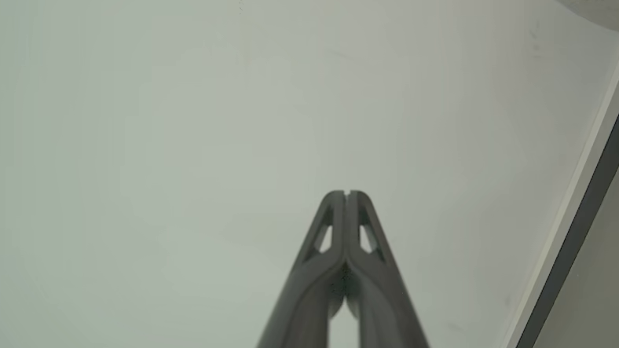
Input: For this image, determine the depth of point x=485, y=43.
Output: I'd estimate 50.5 centimetres.
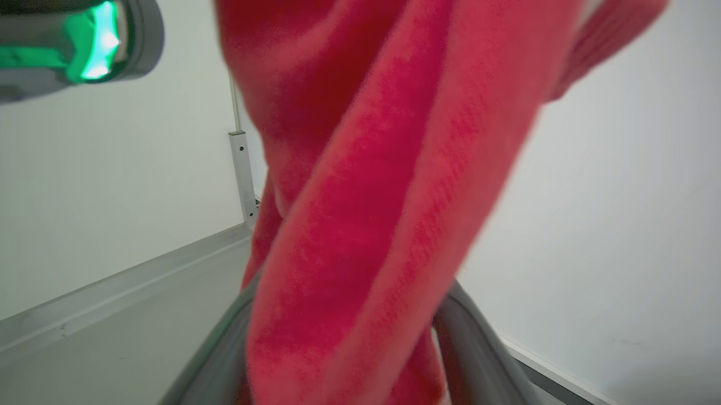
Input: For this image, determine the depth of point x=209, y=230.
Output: I'd estimate 78.2 centimetres.
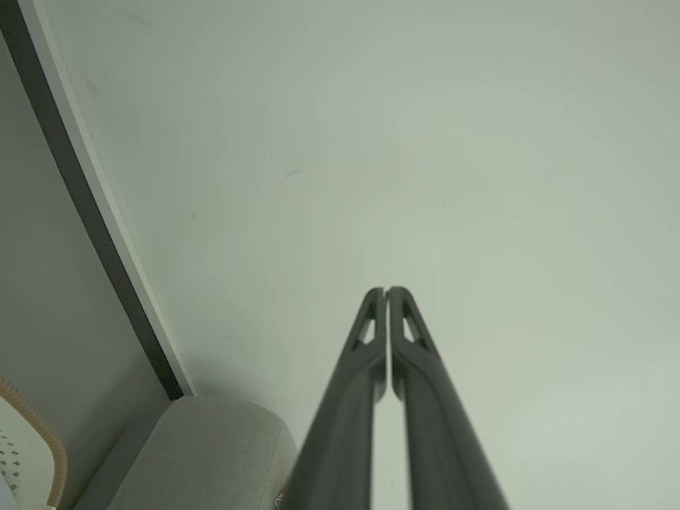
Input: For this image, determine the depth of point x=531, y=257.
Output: I'd estimate 57.4 centimetres.
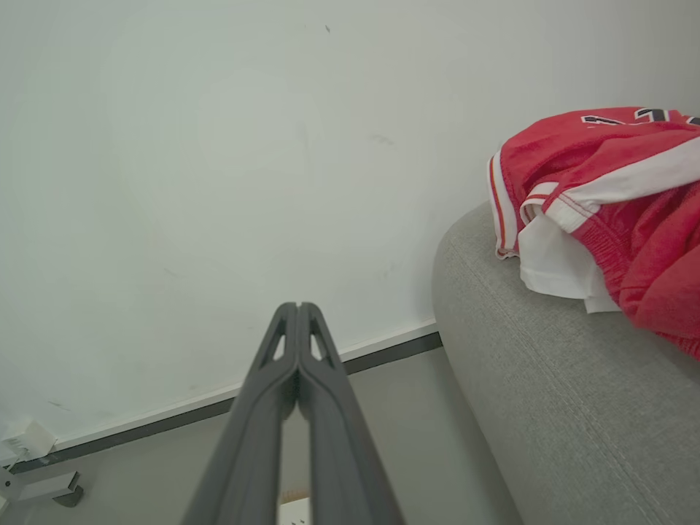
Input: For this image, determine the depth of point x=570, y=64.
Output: I'd estimate 53.9 centimetres.
